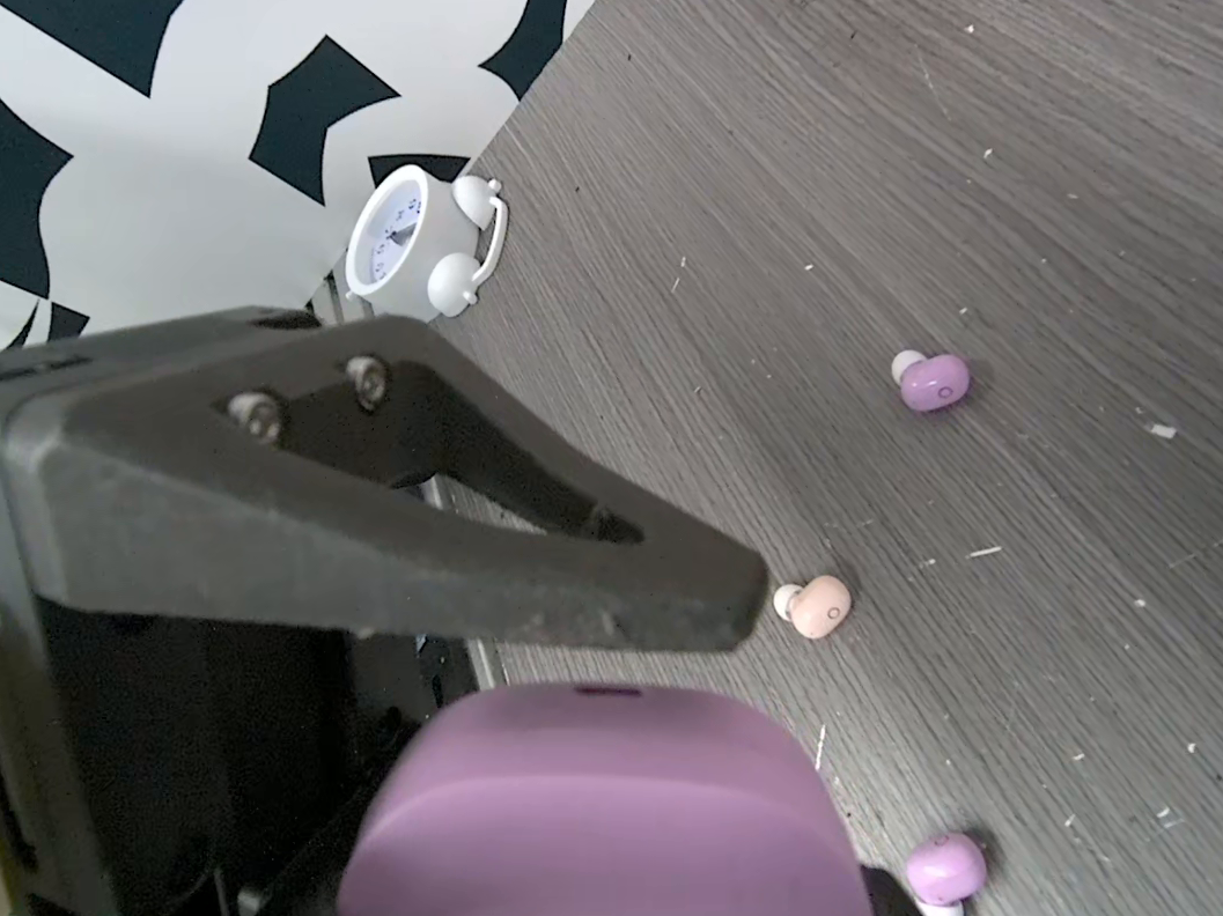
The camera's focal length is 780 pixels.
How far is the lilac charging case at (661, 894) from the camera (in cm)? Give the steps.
Physical span ≈ 5.5 cm
Edge pixels: (342, 882), (869, 902)
Span in the image = √((869 − 342)² + (902 − 882)²) = 527 px
Distance from the camera = focal length × physical span / span in the image = 780 × 5.5 / 527 = 8.1 cm
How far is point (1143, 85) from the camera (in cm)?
25.6
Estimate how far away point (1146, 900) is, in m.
0.20
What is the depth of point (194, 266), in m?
0.58
